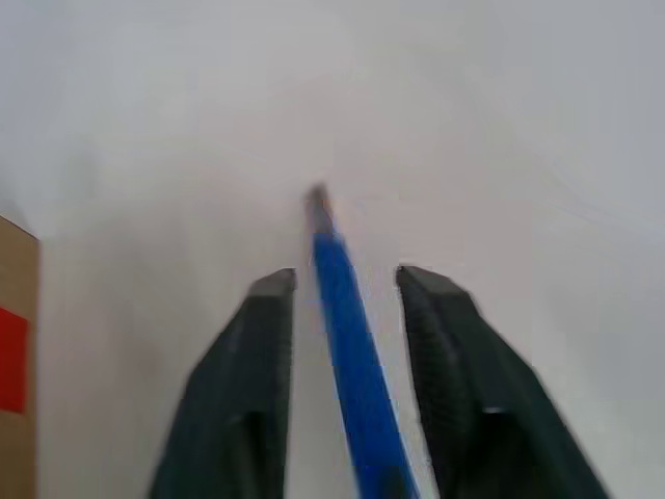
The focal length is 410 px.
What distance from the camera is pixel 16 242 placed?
0.165 meters

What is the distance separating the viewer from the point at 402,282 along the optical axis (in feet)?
0.309

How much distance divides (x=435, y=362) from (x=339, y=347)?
4.5cm

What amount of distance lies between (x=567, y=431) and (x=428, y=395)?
2.3 centimetres

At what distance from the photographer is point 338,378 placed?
10.8cm

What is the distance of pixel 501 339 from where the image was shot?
68 mm

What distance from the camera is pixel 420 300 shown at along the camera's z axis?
8.1 cm

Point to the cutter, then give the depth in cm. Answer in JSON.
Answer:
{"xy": [333, 261], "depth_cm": 13.2}

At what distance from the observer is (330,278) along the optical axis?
0.129 m

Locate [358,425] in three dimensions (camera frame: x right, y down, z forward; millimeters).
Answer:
(8, 40, 92)

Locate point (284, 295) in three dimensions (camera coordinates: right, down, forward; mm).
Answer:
(-8, 9, 82)

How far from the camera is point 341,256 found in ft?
0.436

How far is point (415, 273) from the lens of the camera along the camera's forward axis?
91mm

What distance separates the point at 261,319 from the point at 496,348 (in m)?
0.040
